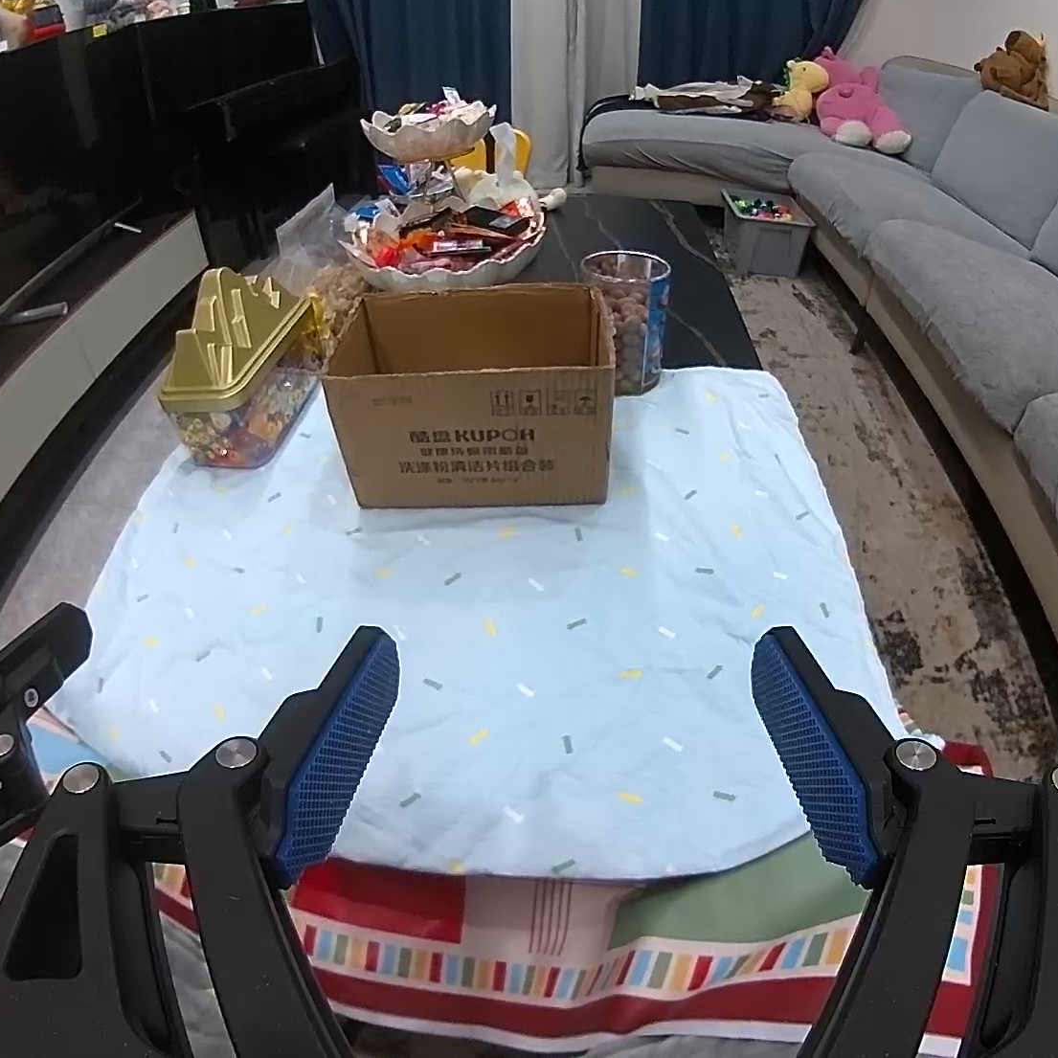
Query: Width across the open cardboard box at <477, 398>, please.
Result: 23.0 centimeters.
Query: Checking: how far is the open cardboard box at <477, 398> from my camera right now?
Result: 44.7 centimeters.
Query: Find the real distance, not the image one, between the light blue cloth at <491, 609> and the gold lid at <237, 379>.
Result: 34.2 centimeters.
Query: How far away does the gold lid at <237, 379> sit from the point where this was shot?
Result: 51.6 centimeters.
